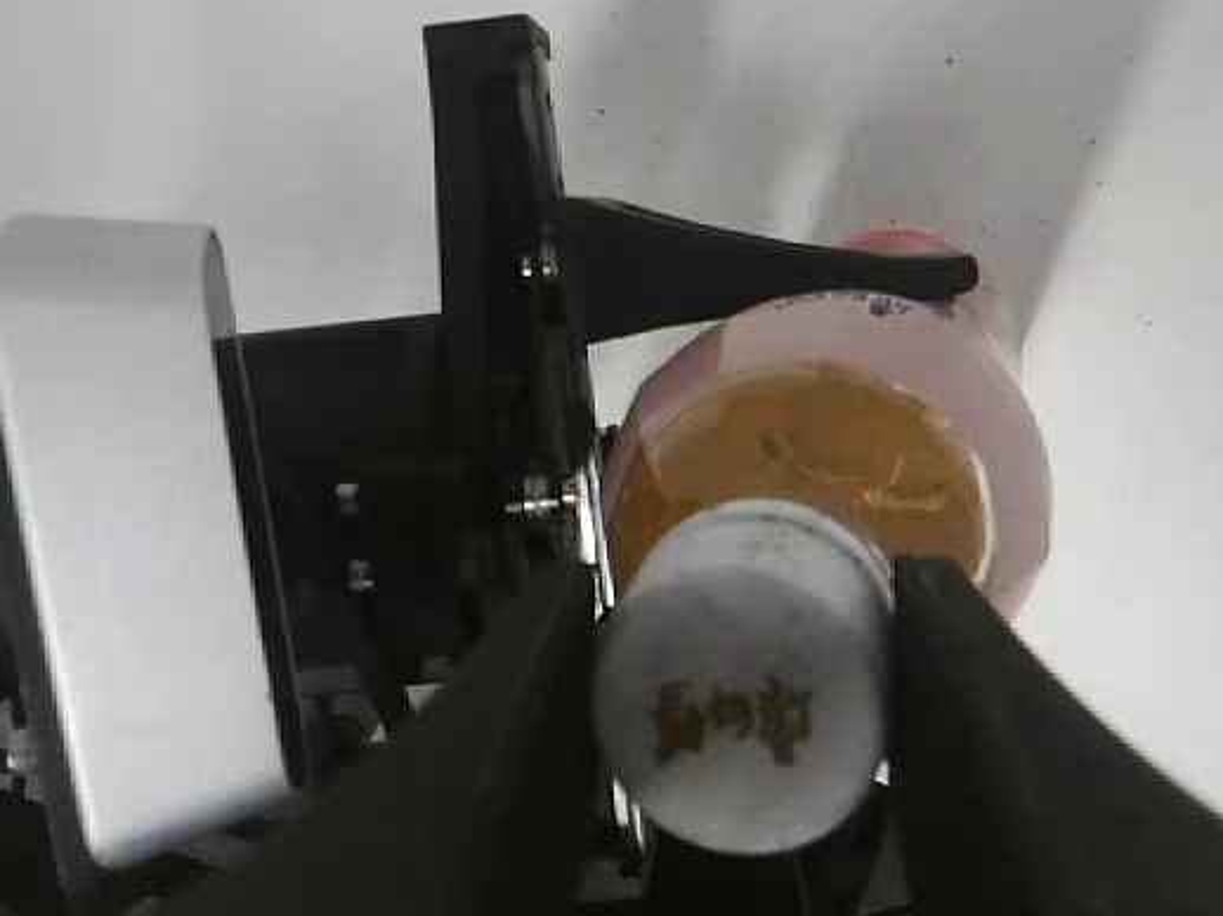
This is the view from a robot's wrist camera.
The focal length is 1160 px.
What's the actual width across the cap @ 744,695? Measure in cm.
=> ~2.5cm
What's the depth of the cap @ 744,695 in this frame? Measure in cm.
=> ~9.9cm
